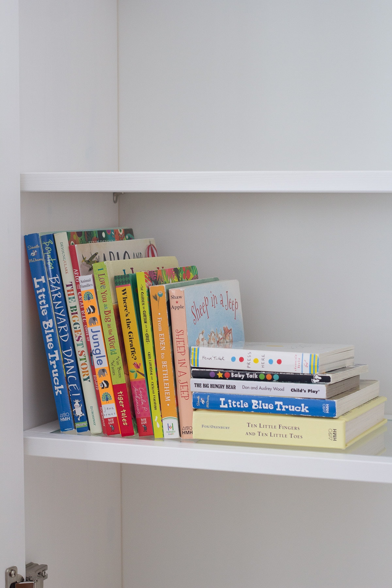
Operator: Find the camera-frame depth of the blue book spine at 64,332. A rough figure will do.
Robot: 114 cm
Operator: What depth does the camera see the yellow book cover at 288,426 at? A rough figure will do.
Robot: 106 cm
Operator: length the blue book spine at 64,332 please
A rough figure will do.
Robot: 26 cm
